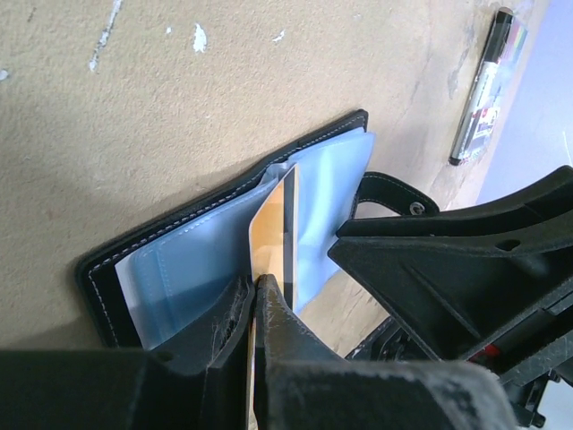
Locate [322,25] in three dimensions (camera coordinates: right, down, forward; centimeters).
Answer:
(1.4, -7.6, 15.5)

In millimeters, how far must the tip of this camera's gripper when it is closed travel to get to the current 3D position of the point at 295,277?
43

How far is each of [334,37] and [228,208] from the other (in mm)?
87

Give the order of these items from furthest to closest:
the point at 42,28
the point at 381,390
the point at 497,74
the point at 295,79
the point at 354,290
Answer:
the point at 497,74, the point at 354,290, the point at 295,79, the point at 42,28, the point at 381,390

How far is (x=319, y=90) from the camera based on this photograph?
6.64 inches

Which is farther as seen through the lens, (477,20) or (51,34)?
(477,20)

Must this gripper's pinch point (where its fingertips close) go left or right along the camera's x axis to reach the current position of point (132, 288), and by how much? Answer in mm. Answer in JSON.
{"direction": "left", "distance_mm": 36}

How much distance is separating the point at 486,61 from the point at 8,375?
0.42 m

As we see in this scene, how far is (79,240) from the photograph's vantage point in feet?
0.34

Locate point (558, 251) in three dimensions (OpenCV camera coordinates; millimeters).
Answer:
(112, 15, 160)

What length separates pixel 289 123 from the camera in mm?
160

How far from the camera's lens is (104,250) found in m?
0.11

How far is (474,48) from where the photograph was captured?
1.102ft

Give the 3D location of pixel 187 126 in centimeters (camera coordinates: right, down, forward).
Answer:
(-3.1, -2.7, 11.9)

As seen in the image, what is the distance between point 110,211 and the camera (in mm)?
107

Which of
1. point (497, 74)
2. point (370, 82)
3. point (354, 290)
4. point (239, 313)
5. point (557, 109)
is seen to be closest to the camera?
point (239, 313)

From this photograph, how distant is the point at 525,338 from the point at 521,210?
6.1 centimetres

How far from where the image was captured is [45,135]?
0.09 metres

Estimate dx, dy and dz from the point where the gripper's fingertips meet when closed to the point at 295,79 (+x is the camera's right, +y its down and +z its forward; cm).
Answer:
(1.5, -8.0, 0.6)

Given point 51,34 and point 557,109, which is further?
point 557,109

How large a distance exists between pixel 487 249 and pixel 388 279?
4.8cm

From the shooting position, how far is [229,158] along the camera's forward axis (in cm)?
13.8

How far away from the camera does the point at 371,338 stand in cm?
38.8

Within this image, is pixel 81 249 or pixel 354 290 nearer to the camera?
pixel 81 249

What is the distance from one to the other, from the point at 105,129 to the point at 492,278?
0.546ft

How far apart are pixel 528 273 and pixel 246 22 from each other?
15.0 cm

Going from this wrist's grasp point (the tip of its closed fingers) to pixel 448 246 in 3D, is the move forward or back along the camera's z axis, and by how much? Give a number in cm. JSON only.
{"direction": "forward", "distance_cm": 2.7}
